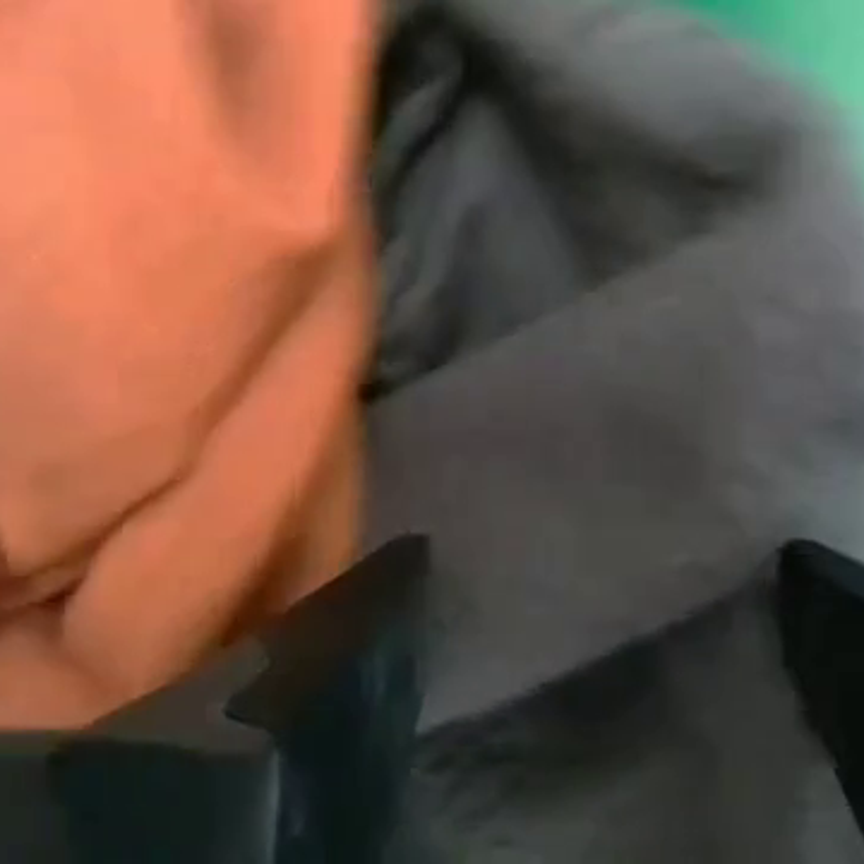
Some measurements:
Operator: Would someone who claims the rust orange towel @ (63, 255) lies right of the image centre be mistaken?
Robot: yes
Operator: Could the gripper sweep through the whole left half of the photo and hit the part of the dark grey cloth @ (646, 418)?
Robot: no
